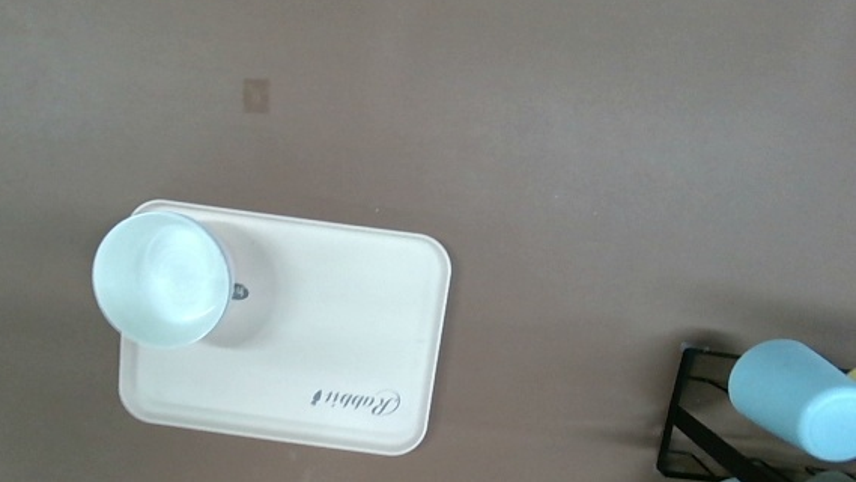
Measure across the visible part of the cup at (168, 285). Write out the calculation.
Physical size: about 12.0 cm
Opposite edges: (112, 229), (212, 329)
Apparent size = sqrt((212 - 112)^2 + (329 - 229)^2) = 141 px
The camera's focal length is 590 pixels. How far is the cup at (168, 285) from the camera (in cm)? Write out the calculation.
Depth = focal length * physical size / apparent size = 590 * 12.0 / 141 = 50.2 cm
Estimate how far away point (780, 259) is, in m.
0.538
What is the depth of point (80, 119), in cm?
53.3
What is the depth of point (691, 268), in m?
0.543
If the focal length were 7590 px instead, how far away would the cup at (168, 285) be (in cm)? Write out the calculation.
Depth = focal length * physical size / apparent size = 7590 * 12.0 / 141 = 646.0 cm
